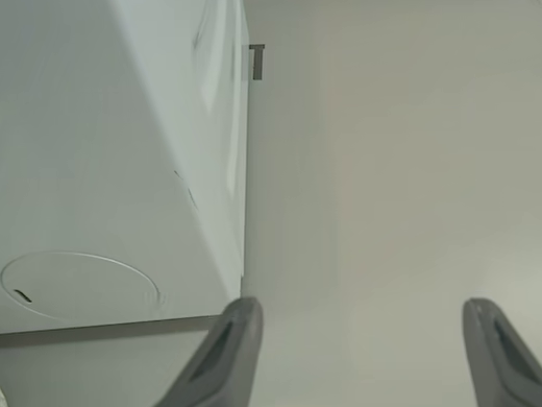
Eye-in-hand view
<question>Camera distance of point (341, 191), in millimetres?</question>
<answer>It's 589 millimetres away.</answer>
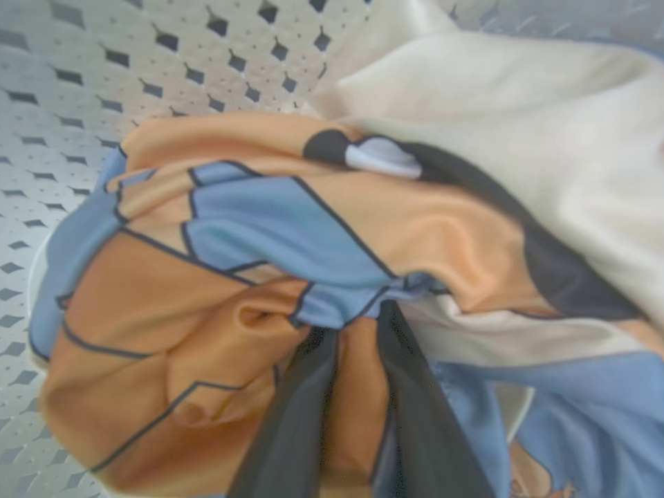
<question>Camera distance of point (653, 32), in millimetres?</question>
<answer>It's 144 millimetres away.</answer>
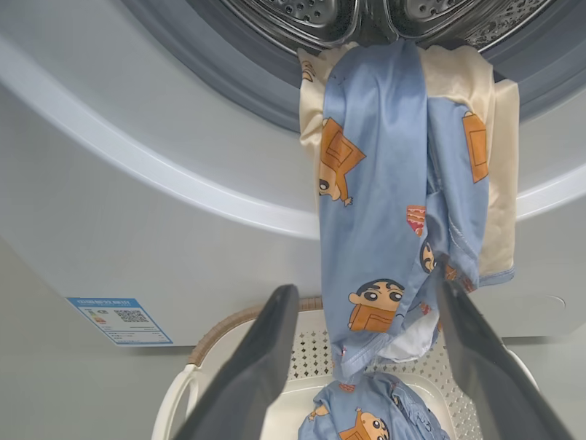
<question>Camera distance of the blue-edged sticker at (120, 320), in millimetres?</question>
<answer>It's 384 millimetres away.</answer>
